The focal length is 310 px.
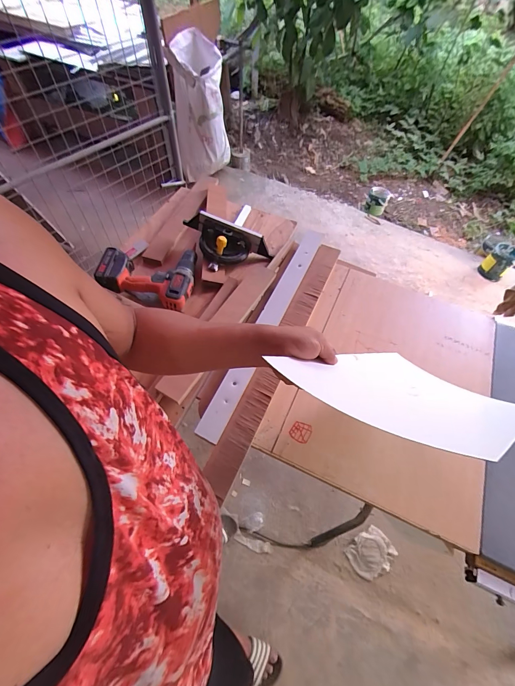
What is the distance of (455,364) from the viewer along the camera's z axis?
2.451 ft

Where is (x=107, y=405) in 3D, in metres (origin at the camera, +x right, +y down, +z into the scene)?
(-0.119, 0.050, 0.248)

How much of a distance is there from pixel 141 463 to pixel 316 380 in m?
0.268

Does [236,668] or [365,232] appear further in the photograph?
[365,232]

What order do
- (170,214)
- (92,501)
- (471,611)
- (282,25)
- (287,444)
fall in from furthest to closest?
(282,25) → (471,611) → (170,214) → (287,444) → (92,501)

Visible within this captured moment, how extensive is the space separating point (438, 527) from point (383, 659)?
912 millimetres

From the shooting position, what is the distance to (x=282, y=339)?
44.7cm

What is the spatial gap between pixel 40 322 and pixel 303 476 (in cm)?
137.5

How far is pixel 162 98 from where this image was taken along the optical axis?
126.4cm

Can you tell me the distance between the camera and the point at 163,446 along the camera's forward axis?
0.306m

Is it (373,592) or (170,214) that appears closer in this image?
(170,214)

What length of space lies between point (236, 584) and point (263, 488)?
13.69 inches

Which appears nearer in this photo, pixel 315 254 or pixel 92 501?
pixel 92 501

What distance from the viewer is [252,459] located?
1.408 metres

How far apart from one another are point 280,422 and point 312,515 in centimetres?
88.3

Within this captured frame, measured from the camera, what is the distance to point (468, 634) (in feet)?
3.680

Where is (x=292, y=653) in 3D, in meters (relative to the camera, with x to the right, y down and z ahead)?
(0.116, 1.029, 1.032)

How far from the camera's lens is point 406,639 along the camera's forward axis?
43.63 inches

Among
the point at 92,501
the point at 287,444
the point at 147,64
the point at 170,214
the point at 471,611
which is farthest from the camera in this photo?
the point at 147,64

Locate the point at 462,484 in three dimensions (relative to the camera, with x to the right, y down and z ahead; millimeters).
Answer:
(390, 268, 592)

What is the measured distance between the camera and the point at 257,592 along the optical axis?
3.762ft

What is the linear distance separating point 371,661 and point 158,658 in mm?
1232

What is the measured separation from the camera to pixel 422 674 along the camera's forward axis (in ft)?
3.432
